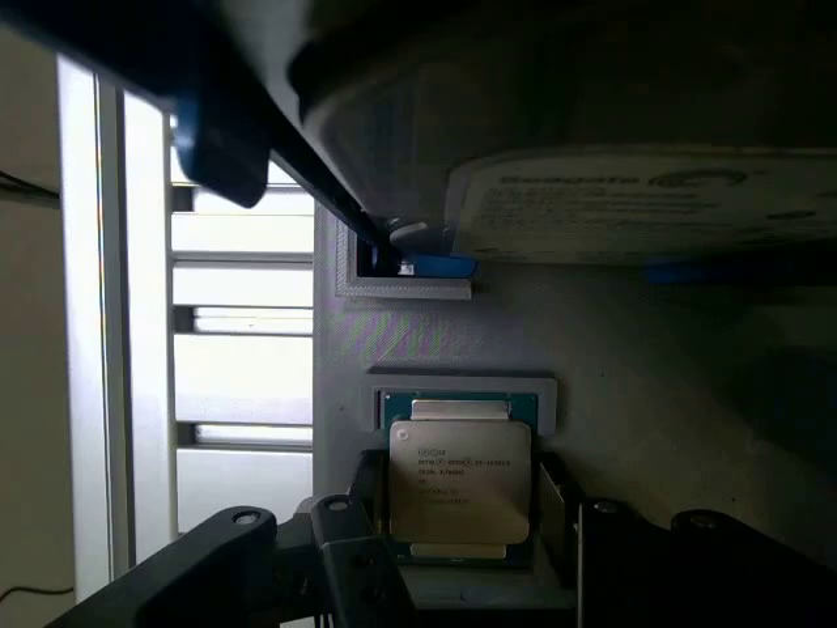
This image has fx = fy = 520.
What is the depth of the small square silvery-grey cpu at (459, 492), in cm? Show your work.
Real span ≈ 3.3 cm
Opposite edges: (459, 421), (459, 542)
Apparent span = 542 - 421 = 121 px
Distance from the camera = focal length × real span / apparent span = 520 × 3.3 / 121 = 14.2 cm
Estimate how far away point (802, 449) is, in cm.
15.7
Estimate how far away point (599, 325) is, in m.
0.157
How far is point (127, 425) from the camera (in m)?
0.173
